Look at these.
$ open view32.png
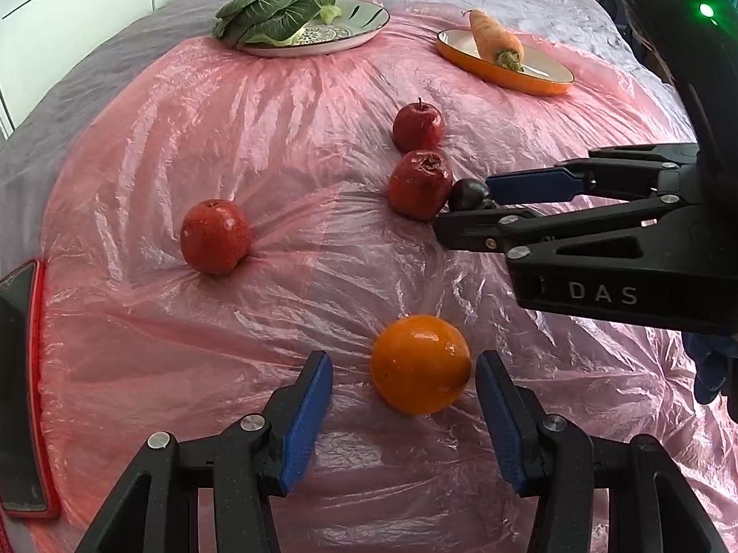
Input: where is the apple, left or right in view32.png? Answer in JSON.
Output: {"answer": "left"}
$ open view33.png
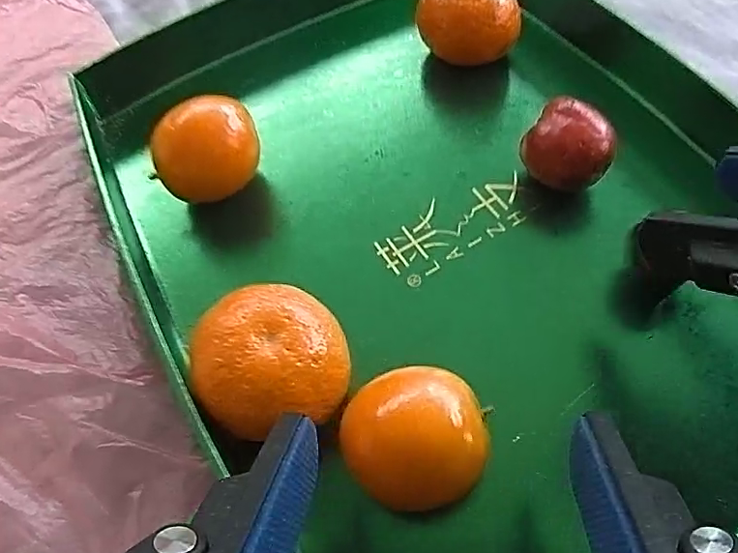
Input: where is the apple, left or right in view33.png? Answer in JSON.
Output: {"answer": "right"}
